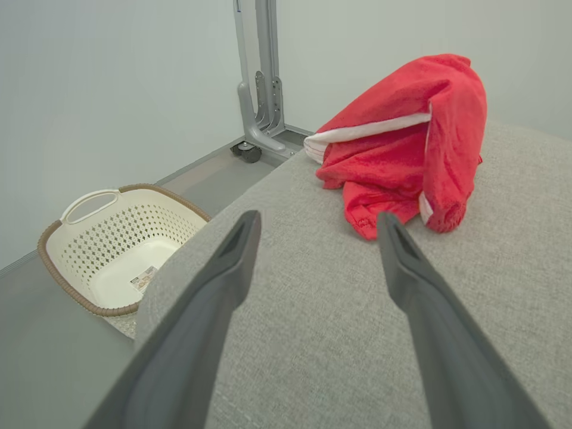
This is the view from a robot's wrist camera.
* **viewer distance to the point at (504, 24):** 53.5 cm
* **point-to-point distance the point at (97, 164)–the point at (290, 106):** 60.3 cm
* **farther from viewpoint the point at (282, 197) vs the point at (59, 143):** the point at (59, 143)
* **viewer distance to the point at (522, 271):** 19.7 cm
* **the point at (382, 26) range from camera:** 67.9 cm
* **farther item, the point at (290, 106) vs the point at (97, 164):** the point at (290, 106)
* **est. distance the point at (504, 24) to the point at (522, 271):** 61.3 cm
